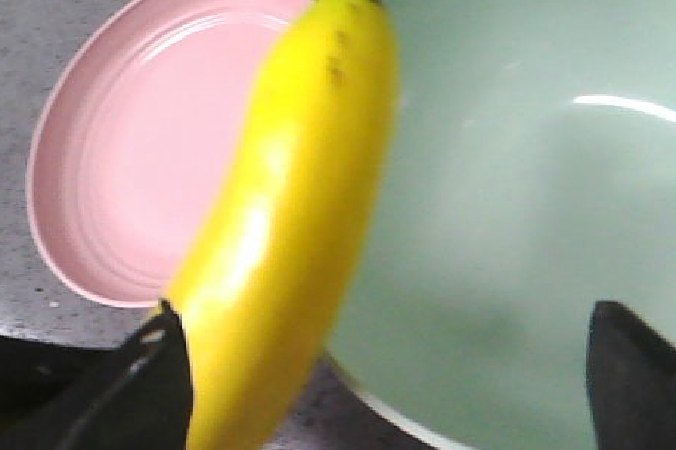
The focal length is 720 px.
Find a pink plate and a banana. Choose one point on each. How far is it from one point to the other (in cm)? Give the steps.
Pink plate: at (136, 136), depth ≈ 42.8 cm
Banana: at (257, 286), depth ≈ 17.7 cm
Gap in the image plane ≈ 12.1 cm
Depth gap = 42.8 - 17.7 = 25.1 cm
Straight-line distance = sqrt(gap in the image plane^2 + depth gap^2) = sqrt(12.1^2 + 25.1^2) = 27.9 cm
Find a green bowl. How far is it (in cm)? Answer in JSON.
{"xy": [622, 129], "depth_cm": 29.9}
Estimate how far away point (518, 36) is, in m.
0.305
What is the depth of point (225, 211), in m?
0.187
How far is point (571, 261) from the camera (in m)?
0.288
